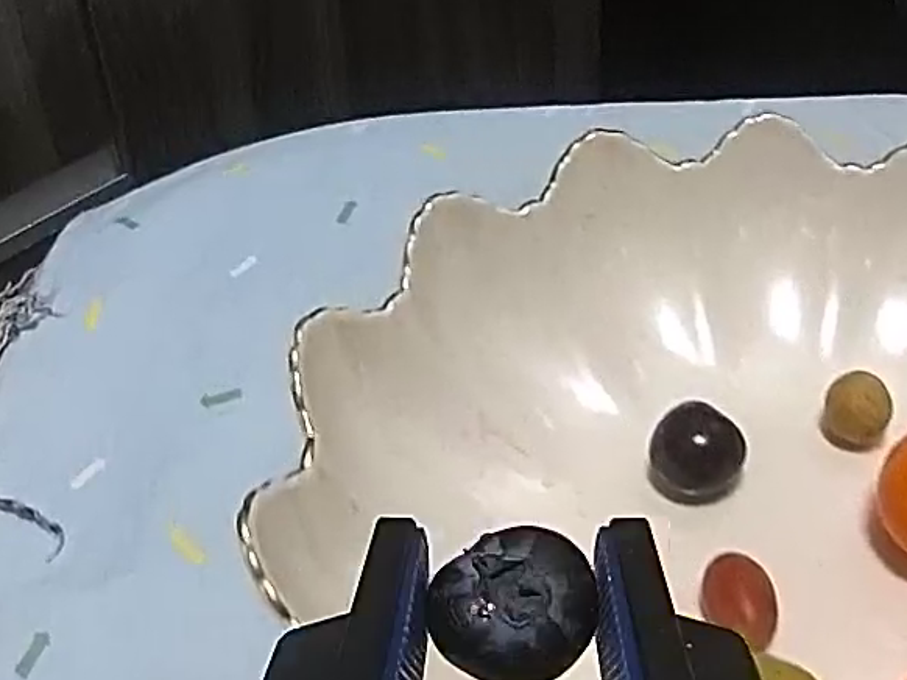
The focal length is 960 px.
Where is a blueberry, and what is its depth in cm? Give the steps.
Pixel: (516, 604)
Opposite edges: (457, 666), (576, 546)
Size in pixels = √((576 - 457)² + (666 - 546)²) = 169 px
Real size ≈ 2.1 cm
Distance from the camera = focal length · real size / size in pixels = 960 · 2.1 / 169 = 11.9 cm
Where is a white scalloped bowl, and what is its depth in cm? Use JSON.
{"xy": [524, 357], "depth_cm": 29.2}
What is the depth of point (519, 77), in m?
0.784
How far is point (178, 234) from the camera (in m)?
0.385
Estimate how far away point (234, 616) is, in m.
0.252
